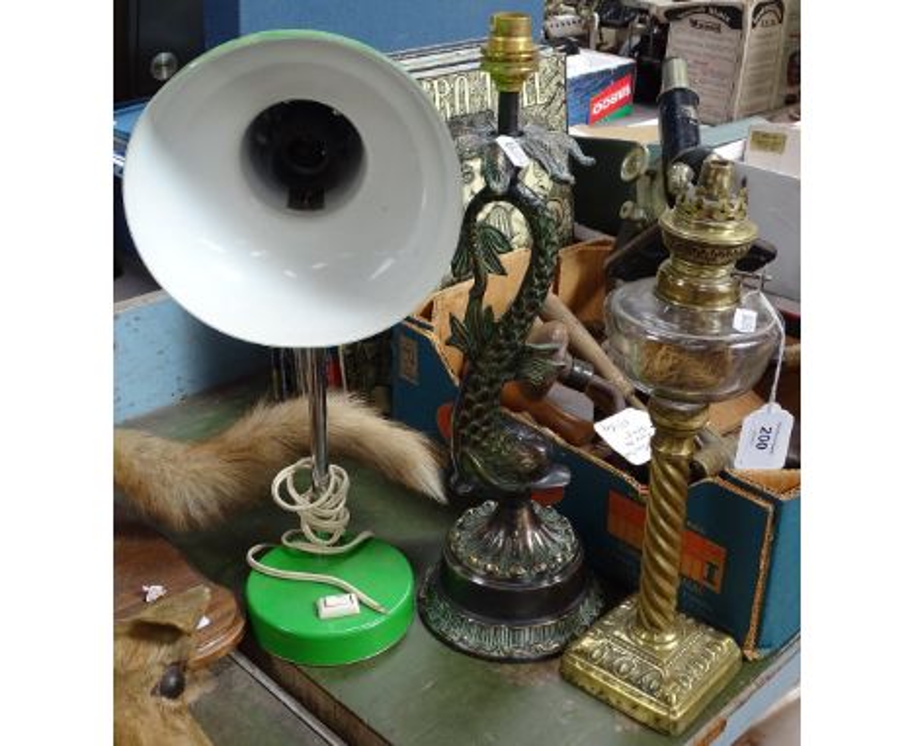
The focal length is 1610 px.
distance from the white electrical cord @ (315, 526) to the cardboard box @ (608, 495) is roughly 198 millimeters
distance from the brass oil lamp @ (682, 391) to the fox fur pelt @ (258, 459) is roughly 331 millimeters
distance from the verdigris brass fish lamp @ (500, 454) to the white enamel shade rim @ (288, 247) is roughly 194 millimeters
